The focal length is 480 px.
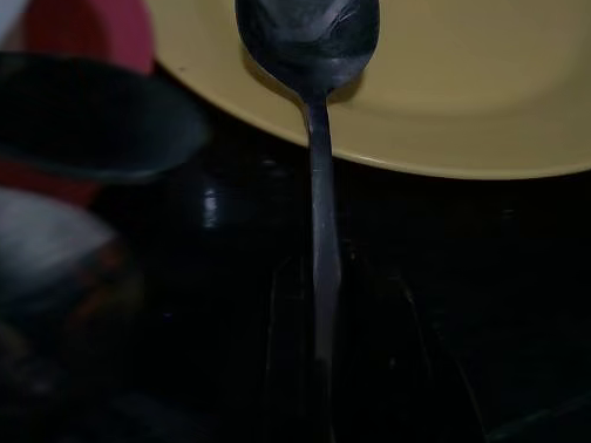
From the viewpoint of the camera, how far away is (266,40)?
133 millimetres

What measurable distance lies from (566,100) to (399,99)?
5.5cm

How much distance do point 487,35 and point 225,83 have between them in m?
0.104

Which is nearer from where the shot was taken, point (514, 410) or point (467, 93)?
point (514, 410)

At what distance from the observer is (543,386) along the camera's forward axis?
4.62 inches

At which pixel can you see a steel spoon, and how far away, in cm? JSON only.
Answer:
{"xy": [311, 8], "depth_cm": 13.2}

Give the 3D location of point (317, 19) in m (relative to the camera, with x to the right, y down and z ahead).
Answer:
(0.006, -0.056, 0.132)

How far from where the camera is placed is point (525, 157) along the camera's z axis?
135 mm

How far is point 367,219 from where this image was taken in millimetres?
134

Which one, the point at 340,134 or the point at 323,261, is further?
the point at 340,134

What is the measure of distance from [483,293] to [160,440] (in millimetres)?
88

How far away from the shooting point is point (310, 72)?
134mm

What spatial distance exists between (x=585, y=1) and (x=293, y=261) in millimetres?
175

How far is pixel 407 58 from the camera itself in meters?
0.167

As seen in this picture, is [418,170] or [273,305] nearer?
[273,305]

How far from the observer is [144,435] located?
10.2 centimetres

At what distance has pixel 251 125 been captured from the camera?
0.147 m

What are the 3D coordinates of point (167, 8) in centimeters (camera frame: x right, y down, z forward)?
(-4.2, -6.9, 15.3)
